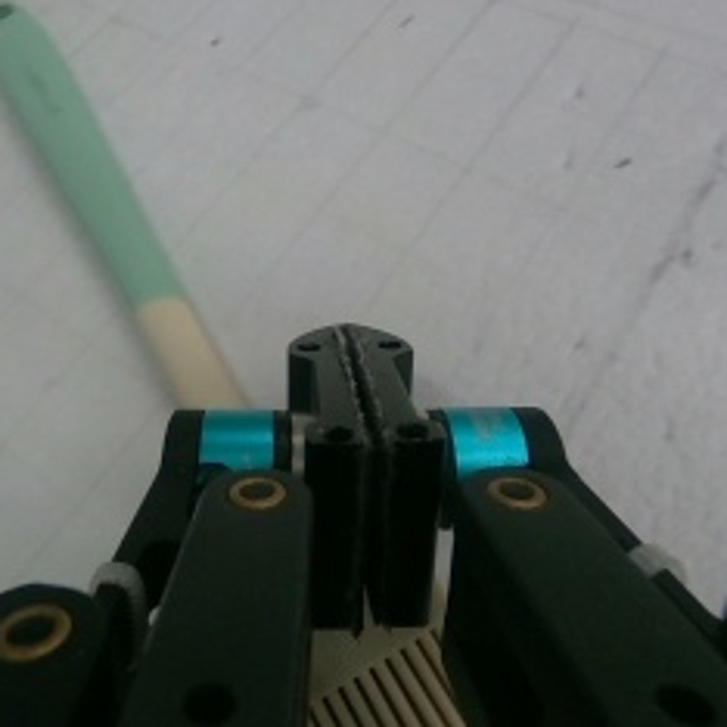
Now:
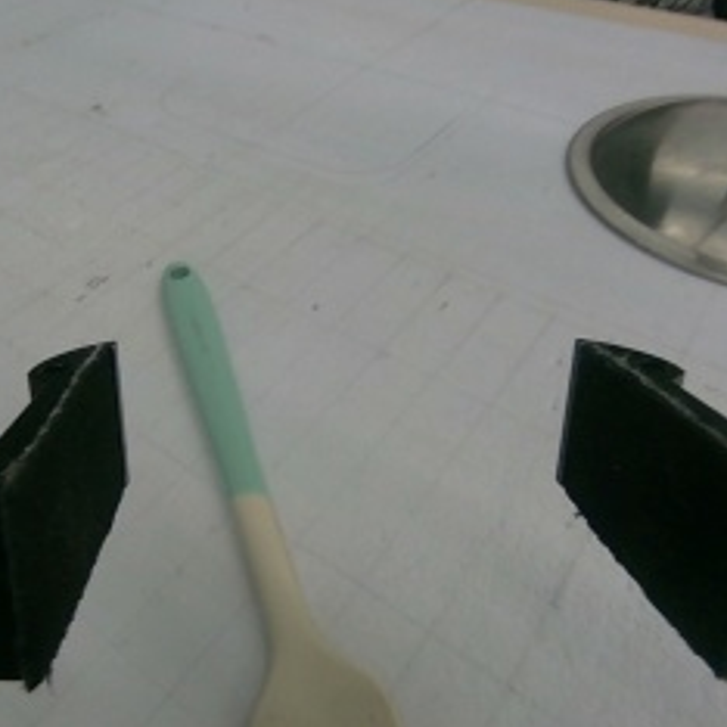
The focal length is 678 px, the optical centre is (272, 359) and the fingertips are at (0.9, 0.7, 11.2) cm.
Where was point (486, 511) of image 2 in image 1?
[452, 331]
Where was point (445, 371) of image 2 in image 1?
[403, 121]
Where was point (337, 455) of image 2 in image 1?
[235, 260]
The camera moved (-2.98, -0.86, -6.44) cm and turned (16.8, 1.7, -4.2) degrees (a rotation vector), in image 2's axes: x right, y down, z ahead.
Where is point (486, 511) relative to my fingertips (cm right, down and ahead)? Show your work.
Same point in image 1: (452, 331)
Lens distortion: small
With the camera's turn undone = (452, 331) rotated by (-16.8, -1.7, 4.2) degrees = (430, 546)
Disparity in x = 430 - 486 = -56 px
Pixels from centre = 430 - 272 = 158 px
Depth = (focal length * move right - pixels from centre * move ahead) / disparity = (678 * (-2.98) - 158 * (-6.44)) / (-56) = (-2020.44 - (-1017.52)) / (-56) = -1002.92 / (-56) = 17.9 cm
Right of the camera = (x - centre x) * depth / focal length = (486 - 272) * 17.9 / 678 = 5.6 cm
Down from the camera = (y - centre y) * depth / focal length = (511 - 359) * 17.9 / 678 = 4.0 cm
From the fingertips = (right, down, depth) - fingertips = (5.6, 4.0, 17.9) - (0.9, 0.7, 11.2) = (4.7, 3.3, 6.7) cm
Is that point where the fingertips would close? no
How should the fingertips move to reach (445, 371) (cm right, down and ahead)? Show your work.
Same point in image 1: (403, 121)
Lens distortion: small
With the camera's turn undone = (403, 121) rotated by (-16.8, -1.7, 4.2) degrees = (385, 338)
Disparity in x = 385 - 445 = -60 px
Pixels from centre = 385 - 272 = 113 px
Depth = (focal length * move right - pixels from centre * move ahead) / disparity = (678 * (-2.98) - 113 * (-6.44)) / (-60) = (-2020.44 - (-727.72)) / (-60) = -1292.72 / (-60) = 21.5 cm
Right of the camera = (x - centre x) * depth / focal length = (445 - 272) * 21.5 / 678 = 5.5 cm
Down from the camera = (y - centre y) * depth / focal length = (371 - 359) * 21.5 / 678 = 0.4 cm
From the fingertips = (right, down, depth) - fingertips = (5.5, 0.4, 21.5) - (0.9, 0.7, 11.2) = (4.6, -0.3, 10.3) cm
Is that point where the fingertips would close? no
